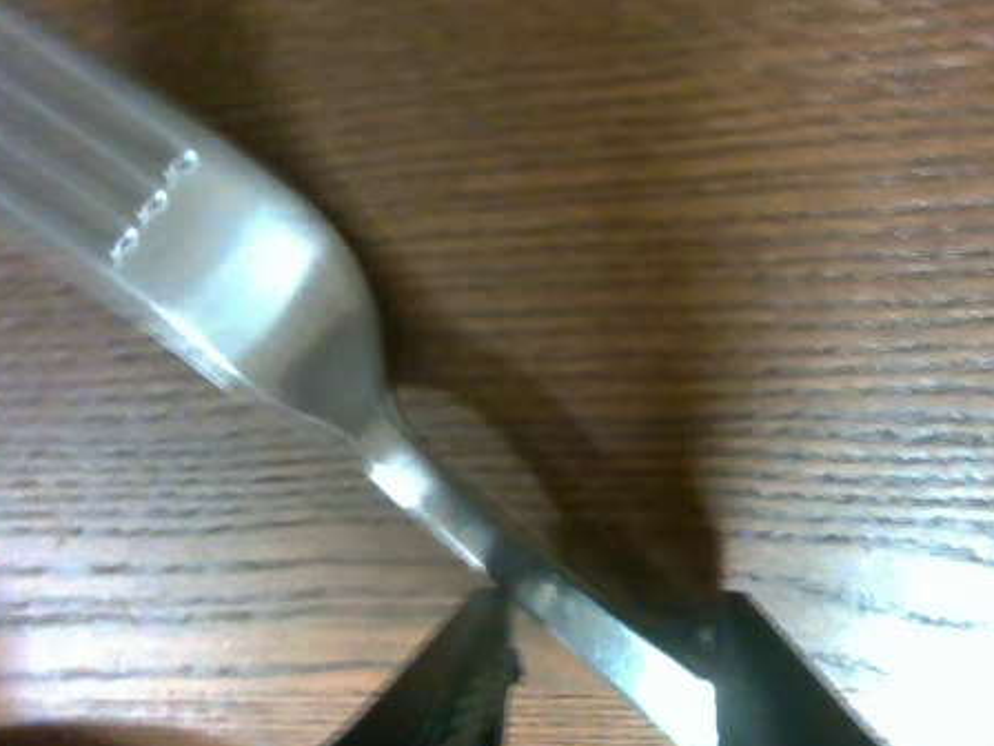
Input: Where does the metal utensil located at (105, 183) sit, left or right, with respect to the gripper?
Output: left
Input: How much do I need to move up or down, in my own frame, to center the gripper on the metal utensil located at (105, 183) in millimeters? No need to be exact. Leave out the unit. Count down as positive.
Output: -54
Input: How far in the gripper's pointing direction does the metal utensil located at (105, 183) lie beyond the fingertips in millimeters? No need to be exact. Leave out the unit.
Output: 16
